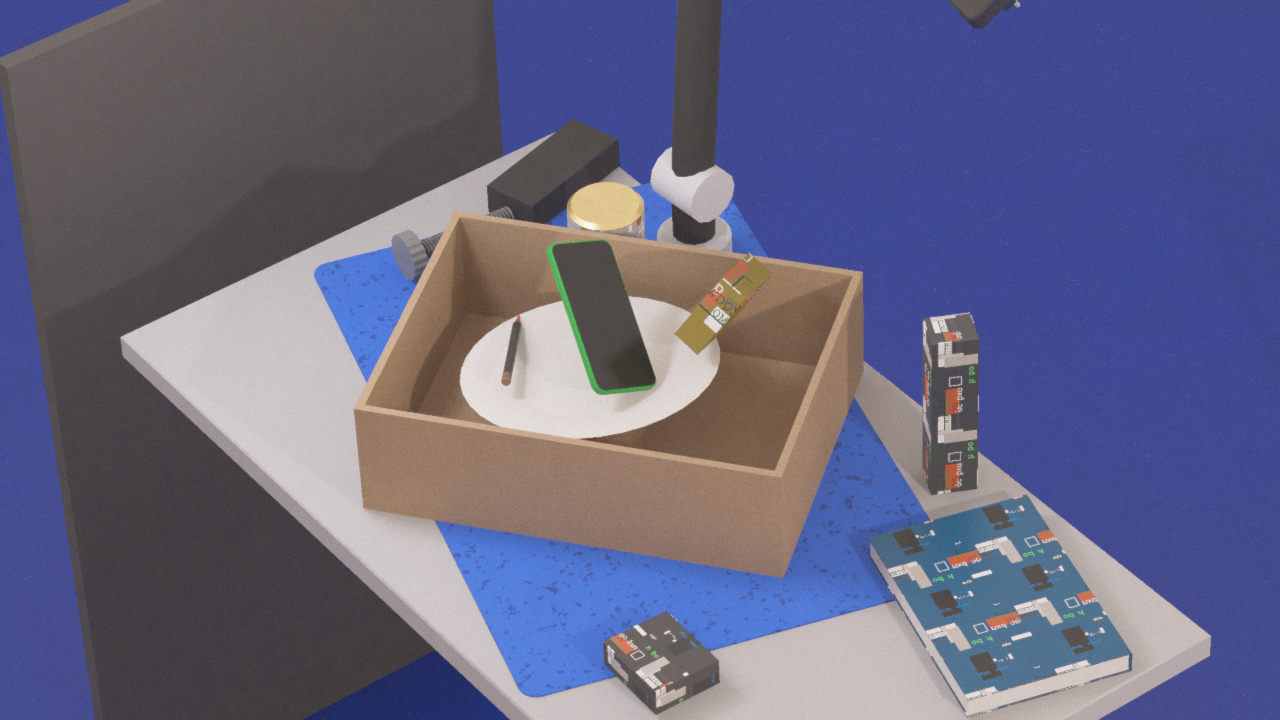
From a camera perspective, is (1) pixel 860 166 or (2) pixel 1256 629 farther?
(1) pixel 860 166

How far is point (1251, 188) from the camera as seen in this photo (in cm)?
597.9

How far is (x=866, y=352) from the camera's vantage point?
5.760 m

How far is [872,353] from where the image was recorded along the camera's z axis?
5.758 meters

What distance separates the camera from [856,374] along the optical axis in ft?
14.822

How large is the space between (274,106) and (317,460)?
477mm

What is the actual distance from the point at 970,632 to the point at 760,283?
0.404 m

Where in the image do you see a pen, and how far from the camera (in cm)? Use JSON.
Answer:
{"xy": [511, 352], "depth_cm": 445.4}

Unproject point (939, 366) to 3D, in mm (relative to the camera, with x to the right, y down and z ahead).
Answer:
(269, 6, 4314)

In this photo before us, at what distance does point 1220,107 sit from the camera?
20.047 feet

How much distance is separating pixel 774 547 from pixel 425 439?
33.1 cm

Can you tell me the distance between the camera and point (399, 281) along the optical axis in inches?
184.23

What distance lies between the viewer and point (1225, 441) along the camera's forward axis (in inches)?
220.90

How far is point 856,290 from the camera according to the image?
445.7 centimetres

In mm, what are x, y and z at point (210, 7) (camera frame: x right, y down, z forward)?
(-419, -344, 4681)

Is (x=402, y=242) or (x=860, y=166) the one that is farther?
(x=860, y=166)

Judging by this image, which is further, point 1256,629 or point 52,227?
point 1256,629

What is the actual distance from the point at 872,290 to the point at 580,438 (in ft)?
4.880
